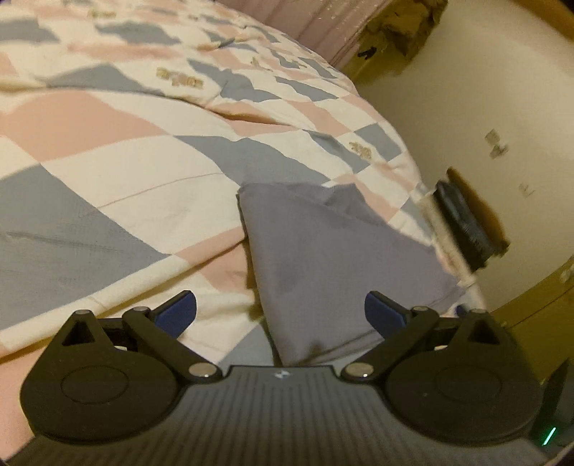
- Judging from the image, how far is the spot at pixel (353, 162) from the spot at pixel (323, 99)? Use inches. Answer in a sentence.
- The distance separating the spot at pixel (353, 162) and the spot at pixel (323, 99) is roughly 9.8 in.
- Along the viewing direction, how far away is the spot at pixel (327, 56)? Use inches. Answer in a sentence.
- The camera is separated from the spot at pixel (327, 56) by 70.6 in.
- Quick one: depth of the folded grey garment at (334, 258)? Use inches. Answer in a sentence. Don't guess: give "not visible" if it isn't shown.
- From the viewpoint of this photo, the folded grey garment at (334, 258) is 10.6 in away.
